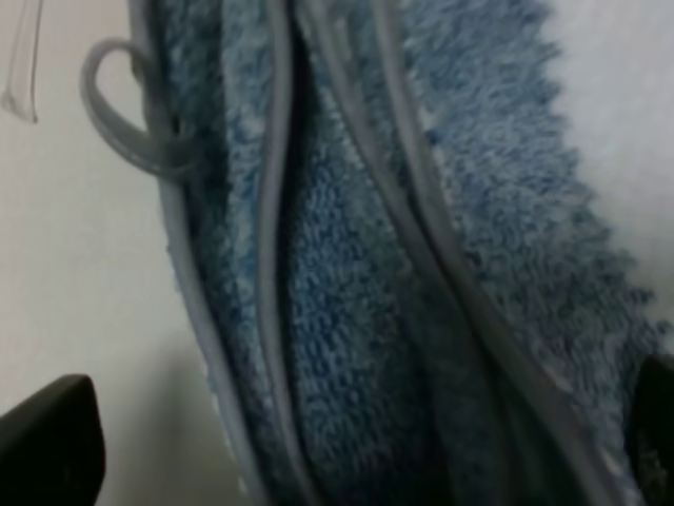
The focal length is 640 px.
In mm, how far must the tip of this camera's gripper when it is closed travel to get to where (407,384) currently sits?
11

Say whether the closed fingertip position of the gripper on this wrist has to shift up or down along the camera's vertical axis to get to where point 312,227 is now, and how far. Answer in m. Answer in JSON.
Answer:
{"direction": "up", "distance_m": 0.036}

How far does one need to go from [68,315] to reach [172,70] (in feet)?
0.267

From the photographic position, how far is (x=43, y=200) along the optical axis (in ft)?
0.548

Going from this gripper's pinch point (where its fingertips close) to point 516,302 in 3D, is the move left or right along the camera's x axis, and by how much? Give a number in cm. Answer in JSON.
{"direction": "right", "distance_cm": 3.0}

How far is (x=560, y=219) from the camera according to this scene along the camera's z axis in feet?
0.421

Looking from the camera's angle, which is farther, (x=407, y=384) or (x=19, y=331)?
(x=19, y=331)

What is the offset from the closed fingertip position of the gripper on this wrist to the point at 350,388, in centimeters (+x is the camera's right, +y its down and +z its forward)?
(-0.2, -0.8, -1.4)

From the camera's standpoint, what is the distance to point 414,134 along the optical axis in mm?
120

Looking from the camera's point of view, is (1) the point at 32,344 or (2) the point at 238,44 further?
(1) the point at 32,344

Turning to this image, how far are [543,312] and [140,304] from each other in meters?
0.106

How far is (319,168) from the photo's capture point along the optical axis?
12.8 cm

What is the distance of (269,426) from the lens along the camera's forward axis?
0.129 meters

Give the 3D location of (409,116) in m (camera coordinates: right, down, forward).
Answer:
(0.013, -0.026, 0.119)

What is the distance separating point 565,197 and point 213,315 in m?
0.075

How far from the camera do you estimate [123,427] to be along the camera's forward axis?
0.558ft

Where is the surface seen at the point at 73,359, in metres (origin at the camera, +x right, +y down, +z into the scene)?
(-0.069, 0.027, 0.167)

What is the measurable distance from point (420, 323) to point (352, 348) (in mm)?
15

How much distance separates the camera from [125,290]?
173 mm

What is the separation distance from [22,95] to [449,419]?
134mm

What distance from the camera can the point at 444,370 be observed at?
0.125 m

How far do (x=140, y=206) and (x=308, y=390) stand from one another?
7.8cm

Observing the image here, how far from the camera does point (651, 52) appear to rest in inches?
5.75

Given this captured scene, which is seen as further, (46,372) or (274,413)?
(46,372)

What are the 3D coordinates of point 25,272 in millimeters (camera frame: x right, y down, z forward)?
(-80, 4, 164)
